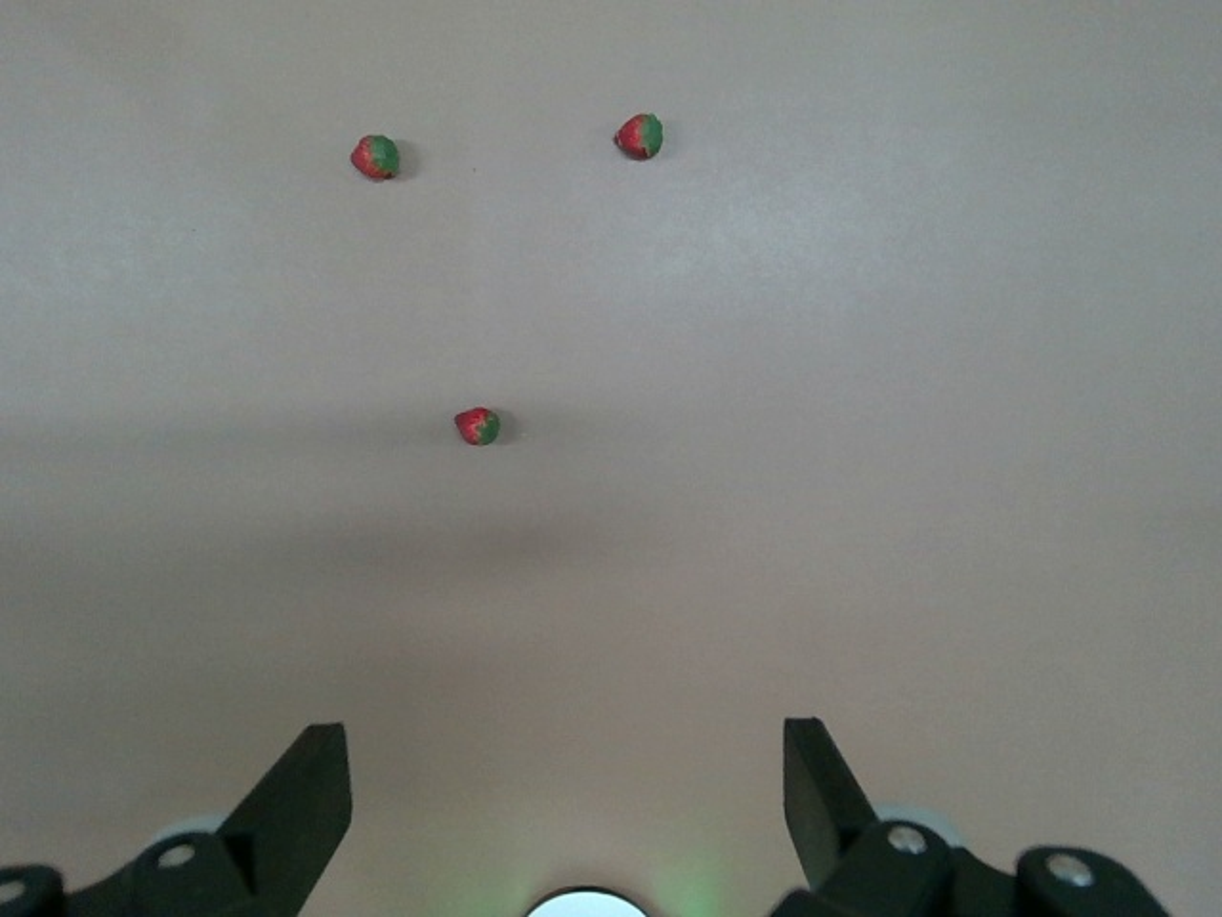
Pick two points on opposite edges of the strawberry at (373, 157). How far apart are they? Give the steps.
Physical size ≈ 3.6 cm
Endpoints: (350, 157), (398, 157)
Size in the image = 398 − 350 = 48 px
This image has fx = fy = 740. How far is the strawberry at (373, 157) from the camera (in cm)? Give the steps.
Distance = focal length × physical size / size in the image = 740 × 3.6 / 48 = 55.5 cm
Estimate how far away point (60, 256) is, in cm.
61.1
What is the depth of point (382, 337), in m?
0.623
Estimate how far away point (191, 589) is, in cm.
66.6
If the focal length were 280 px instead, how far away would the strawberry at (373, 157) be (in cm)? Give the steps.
Distance = focal length × physical size / size in the image = 280 × 3.6 / 48 = 21.0 cm
